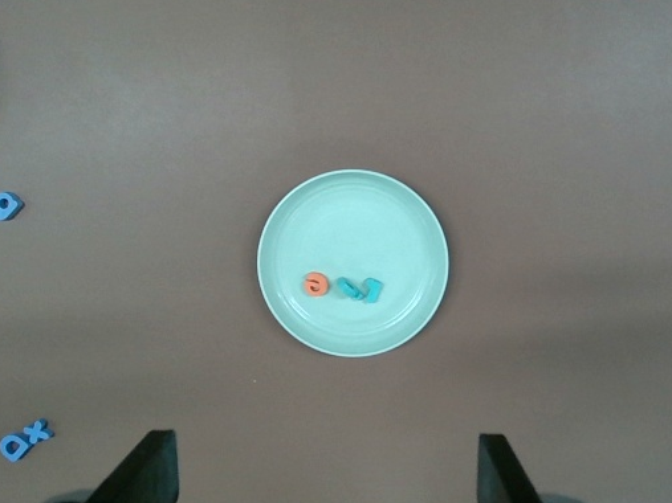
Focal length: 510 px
distance camera the spot at pixel column 245, row 320
Round it.

58 cm

how far away is the spot at pixel column 165, row 387 from the camera in this shot
Round it.

60 cm

Does the spot at pixel column 500, row 403 lie beyond 140 cm of the camera? (Y/N)

N

What's the as-the-crow-flies distance from the spot at pixel column 499, row 13 to the spot at pixel column 165, row 387? Round it.

54 cm

Tell me the distance between the camera and the spot at pixel column 304, row 289. Round it.

56 cm

Checking: how far is the spot at pixel column 176, row 58 from my camera right now? Round it.

54 cm

Depth of the spot at pixel column 499, row 13 from the viewer? Round it.

51 cm

Depth estimate for the spot at pixel column 259, row 94, please. Round it.

54 cm

